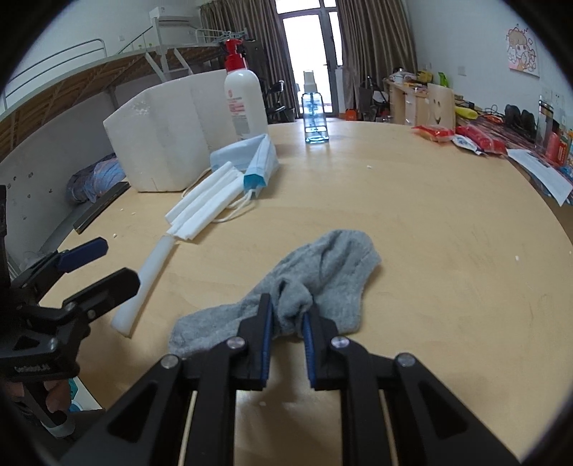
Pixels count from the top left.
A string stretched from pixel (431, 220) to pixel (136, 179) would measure 43.1 cm.
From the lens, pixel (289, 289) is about 11.2 cm away.
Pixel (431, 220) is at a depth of 17.0 cm.
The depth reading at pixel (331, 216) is 19.5 cm.
